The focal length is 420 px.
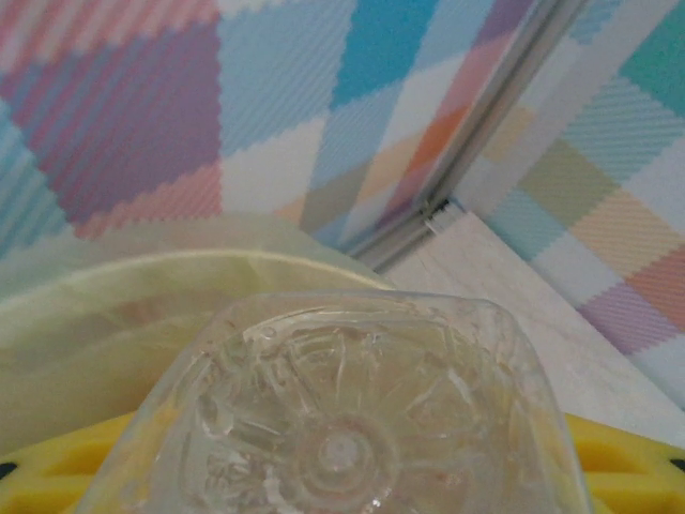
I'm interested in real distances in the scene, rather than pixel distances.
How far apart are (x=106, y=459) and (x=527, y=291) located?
584 millimetres

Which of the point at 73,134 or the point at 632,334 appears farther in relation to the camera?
the point at 632,334

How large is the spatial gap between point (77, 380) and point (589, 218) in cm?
53.9

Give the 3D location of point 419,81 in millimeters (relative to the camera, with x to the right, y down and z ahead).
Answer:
(70, -150, 356)

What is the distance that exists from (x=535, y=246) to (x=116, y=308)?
0.551 metres

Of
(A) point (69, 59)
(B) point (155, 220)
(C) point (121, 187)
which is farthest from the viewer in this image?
(B) point (155, 220)

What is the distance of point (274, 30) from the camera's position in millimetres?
203

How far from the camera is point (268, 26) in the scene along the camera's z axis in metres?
0.198

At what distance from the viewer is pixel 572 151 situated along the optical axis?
481 mm

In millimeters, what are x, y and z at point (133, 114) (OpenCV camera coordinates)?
(-89, -63, 183)

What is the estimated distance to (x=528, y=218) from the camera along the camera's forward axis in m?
0.567

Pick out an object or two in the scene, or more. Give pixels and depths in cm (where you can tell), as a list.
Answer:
- clear bottle (348,418)
- bin (128,311): 17.4 cm

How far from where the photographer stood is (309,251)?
0.180m

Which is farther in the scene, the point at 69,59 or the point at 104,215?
the point at 104,215

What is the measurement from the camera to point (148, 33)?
16.0 cm

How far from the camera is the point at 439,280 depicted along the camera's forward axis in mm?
547

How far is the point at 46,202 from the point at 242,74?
0.358 ft

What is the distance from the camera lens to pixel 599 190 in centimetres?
48.0
